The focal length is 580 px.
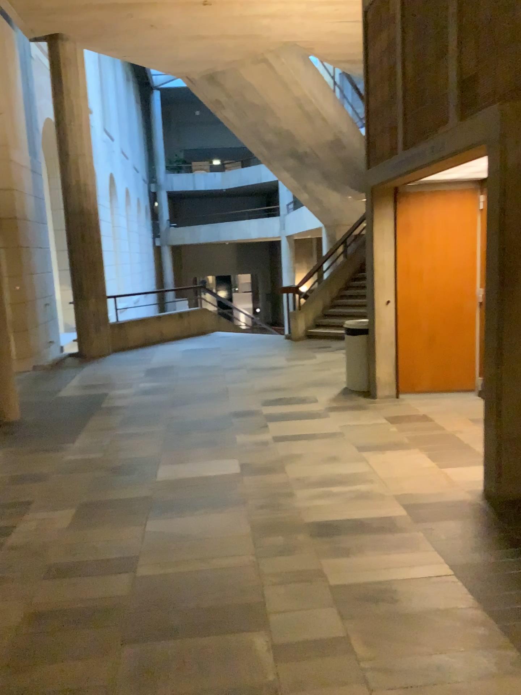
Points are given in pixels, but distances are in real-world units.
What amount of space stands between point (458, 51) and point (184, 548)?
3.88 m

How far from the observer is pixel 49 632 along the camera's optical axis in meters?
2.40

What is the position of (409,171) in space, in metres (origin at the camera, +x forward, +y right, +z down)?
(4.50, 1.17, -1.31)

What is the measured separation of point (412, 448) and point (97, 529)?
7.78 ft

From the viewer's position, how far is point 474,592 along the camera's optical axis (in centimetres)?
255

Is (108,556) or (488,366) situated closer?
(108,556)

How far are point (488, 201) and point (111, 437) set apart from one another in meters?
3.48

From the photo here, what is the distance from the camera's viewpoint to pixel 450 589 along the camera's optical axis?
2580 mm

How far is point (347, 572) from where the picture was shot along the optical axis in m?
2.74

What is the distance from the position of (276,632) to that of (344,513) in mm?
1122

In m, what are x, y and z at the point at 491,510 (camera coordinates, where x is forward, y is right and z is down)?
(3.32, 1.33, 0.98)

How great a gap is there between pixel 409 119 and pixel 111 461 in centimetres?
372

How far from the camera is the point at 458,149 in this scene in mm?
3650

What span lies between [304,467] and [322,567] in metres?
1.32

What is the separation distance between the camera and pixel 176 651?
89.0 inches

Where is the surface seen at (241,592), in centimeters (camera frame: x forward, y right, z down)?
(263, -8, 114)

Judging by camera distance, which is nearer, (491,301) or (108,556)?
(108,556)

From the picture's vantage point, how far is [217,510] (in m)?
3.47

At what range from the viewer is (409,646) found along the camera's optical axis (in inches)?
87.5

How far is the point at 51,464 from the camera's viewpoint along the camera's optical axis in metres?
4.37
